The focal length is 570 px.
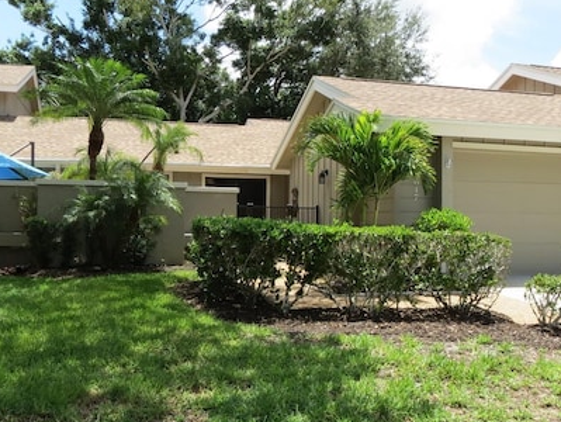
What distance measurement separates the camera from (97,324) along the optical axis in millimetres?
5819

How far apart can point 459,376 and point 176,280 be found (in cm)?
550

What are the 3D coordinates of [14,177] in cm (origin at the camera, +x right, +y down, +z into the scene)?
(-567, -71, 1231)

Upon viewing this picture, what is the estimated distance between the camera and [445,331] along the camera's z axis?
5920 millimetres

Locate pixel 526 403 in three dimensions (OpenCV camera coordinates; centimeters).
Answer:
(170, 132, 394)

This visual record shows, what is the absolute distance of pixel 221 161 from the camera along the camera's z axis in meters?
17.5

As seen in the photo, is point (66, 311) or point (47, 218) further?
point (47, 218)

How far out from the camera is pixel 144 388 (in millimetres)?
3926

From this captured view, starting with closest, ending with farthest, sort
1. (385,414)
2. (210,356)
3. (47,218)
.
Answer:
(385,414) < (210,356) < (47,218)

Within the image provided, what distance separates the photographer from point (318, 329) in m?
5.91

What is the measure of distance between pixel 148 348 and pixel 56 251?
6222 mm

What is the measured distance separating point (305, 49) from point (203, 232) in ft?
83.7

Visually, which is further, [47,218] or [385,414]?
[47,218]

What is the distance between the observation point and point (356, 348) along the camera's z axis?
5.11 meters

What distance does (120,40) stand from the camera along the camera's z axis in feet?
98.2

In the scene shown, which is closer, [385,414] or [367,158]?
[385,414]

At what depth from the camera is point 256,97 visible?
3168 centimetres

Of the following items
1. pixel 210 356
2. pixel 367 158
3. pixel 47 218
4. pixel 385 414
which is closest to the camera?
pixel 385 414

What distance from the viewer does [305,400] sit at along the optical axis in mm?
3769

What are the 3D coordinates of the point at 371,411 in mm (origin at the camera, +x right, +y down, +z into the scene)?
(580, 1270, 3637)

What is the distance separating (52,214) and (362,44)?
75.0ft

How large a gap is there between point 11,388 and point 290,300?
3.70m

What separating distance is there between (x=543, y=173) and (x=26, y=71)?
57.7 feet
